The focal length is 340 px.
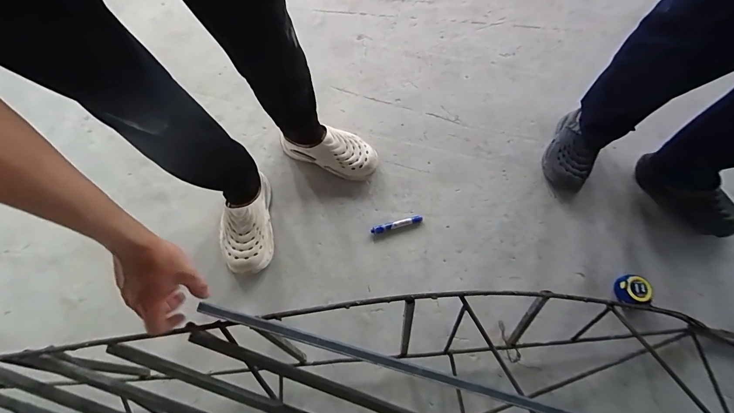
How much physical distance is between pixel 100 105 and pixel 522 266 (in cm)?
88.5

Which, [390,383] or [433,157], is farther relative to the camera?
[433,157]

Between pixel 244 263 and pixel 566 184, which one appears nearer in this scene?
pixel 244 263

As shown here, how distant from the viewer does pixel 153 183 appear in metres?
0.92

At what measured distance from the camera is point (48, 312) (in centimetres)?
79.1

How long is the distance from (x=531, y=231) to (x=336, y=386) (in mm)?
630

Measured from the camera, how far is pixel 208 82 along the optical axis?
1065mm

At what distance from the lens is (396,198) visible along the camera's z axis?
92.5 cm

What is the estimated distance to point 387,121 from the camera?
0.99 meters

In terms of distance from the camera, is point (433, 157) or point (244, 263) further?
point (433, 157)

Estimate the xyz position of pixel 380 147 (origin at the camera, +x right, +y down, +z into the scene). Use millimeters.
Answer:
(38, -167, 963)

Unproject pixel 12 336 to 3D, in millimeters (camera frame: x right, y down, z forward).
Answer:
(-804, 295, 772)

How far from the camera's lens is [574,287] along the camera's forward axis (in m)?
0.82

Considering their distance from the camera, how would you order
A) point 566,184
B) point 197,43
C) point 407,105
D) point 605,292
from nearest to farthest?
1. point 605,292
2. point 566,184
3. point 407,105
4. point 197,43

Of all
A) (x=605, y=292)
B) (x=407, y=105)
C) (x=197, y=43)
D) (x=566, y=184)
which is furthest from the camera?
(x=197, y=43)

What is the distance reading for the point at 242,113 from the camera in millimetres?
985

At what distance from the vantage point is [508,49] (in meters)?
1.12

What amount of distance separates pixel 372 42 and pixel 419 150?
1.416 ft

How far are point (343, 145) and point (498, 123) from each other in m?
0.47

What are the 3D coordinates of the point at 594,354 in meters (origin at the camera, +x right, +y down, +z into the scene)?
(0.504, 0.328, 0.753)

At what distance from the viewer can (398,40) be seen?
1.12 metres

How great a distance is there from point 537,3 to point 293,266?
1204mm

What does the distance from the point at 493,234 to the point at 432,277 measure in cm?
19.9
